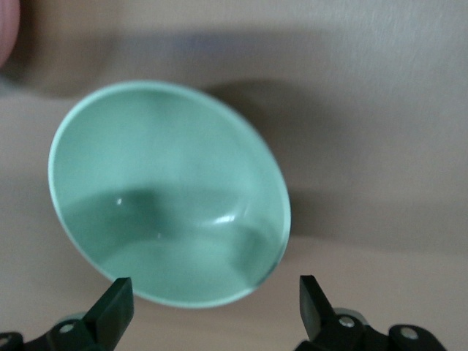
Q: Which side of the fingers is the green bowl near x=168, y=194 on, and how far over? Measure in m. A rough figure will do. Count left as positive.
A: 0.04
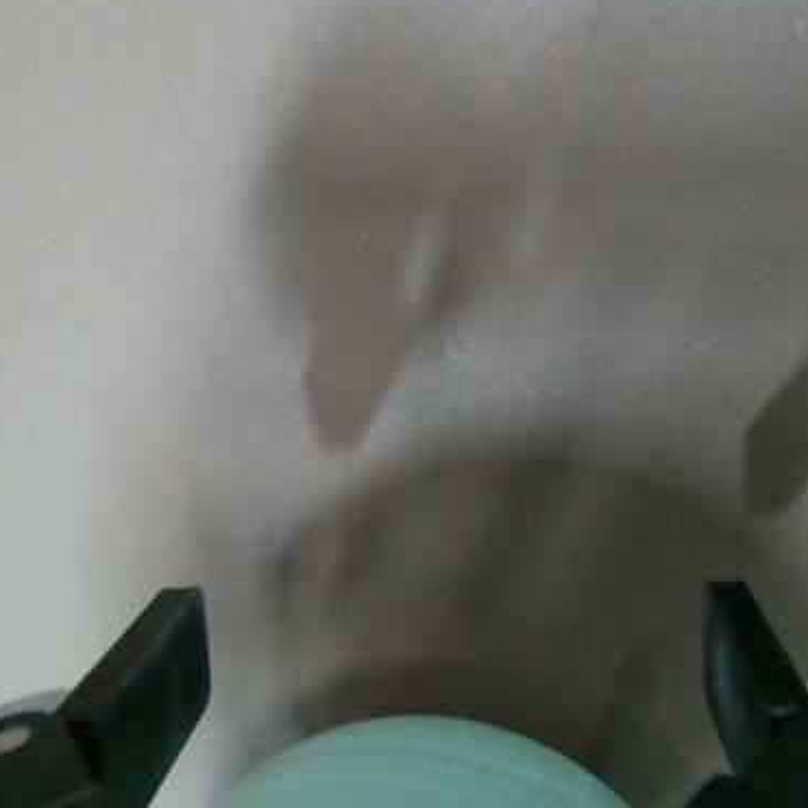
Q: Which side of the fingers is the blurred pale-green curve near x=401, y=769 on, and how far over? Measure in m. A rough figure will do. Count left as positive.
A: 0.01
